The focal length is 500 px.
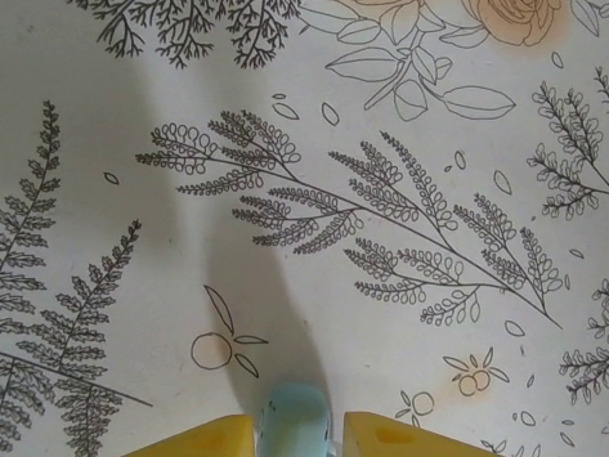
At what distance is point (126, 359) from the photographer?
0.327ft

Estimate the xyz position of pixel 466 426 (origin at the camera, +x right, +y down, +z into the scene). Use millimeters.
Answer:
(40, 49, 122)

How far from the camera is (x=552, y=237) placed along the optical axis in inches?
5.17

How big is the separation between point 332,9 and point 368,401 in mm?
90

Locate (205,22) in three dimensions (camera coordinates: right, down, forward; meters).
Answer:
(-0.021, -0.044, 0.107)

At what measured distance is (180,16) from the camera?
0.106m

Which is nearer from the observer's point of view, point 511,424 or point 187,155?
point 187,155

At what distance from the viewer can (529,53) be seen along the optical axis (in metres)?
0.131

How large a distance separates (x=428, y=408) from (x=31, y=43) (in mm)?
116

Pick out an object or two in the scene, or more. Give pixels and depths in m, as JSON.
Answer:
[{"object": "bench", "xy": [457, 261], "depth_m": 0.123}, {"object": "floral tabletop", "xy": [263, 134], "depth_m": 0.110}, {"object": "light blue earbud", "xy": [296, 452], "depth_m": 0.100}]

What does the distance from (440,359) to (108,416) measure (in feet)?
0.249

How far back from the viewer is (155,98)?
0.340ft

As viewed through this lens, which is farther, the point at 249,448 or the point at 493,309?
the point at 493,309

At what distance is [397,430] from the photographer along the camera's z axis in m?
0.082

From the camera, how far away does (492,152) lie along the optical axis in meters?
0.127

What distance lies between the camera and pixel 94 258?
0.099m

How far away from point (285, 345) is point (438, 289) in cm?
4.0

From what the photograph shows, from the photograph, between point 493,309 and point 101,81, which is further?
point 493,309
